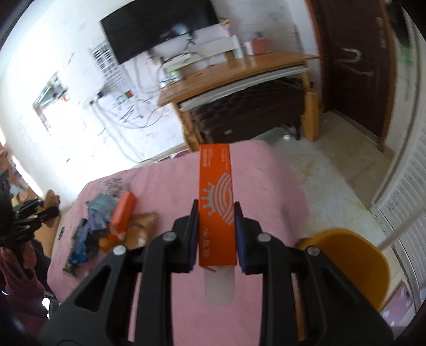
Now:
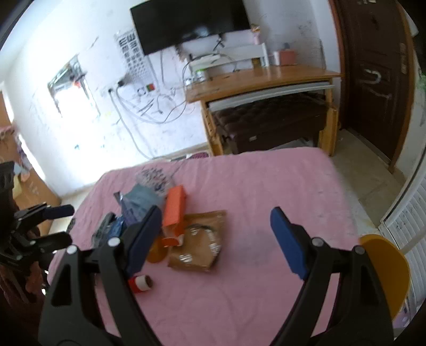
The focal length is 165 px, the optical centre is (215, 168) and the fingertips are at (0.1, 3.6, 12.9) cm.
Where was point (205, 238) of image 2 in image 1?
[138, 234]
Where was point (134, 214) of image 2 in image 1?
[95, 218]
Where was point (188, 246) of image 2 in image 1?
[127, 240]
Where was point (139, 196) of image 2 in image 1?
[98, 203]
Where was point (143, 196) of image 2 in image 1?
[101, 203]
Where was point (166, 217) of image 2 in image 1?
[113, 219]
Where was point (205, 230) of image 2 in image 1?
[139, 227]
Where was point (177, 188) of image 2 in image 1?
[125, 194]
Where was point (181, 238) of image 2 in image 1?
[121, 234]
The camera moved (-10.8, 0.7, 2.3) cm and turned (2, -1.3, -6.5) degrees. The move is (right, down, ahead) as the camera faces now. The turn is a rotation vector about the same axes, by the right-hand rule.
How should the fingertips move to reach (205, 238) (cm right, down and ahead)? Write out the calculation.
In image 1: (138, 234)
Lens distortion: too large to triangulate
Depth ≈ 18.1 cm
Right of the camera ≈ -1.2 cm
Down from the camera ≈ 8.3 cm
From the fingertips = (right, down, depth) − fingertips = (-1.2, 8.3, 18.1) − (0.1, 3.6, 12.9) = (-1.3, 4.7, 5.2) cm
Is that point where the fingertips would close? no
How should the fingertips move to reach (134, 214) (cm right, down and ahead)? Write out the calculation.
In image 1: (95, 218)
Lens distortion: too large to triangulate
Depth ≈ 20.6 cm
Right of the camera ≈ -11.5 cm
Down from the camera ≈ 6.5 cm
From the fingertips = (right, down, depth) − fingertips = (-11.5, 6.5, 20.6) − (0.1, 3.6, 12.9) = (-11.6, 2.9, 7.7) cm
Is that point where the fingertips would close? no
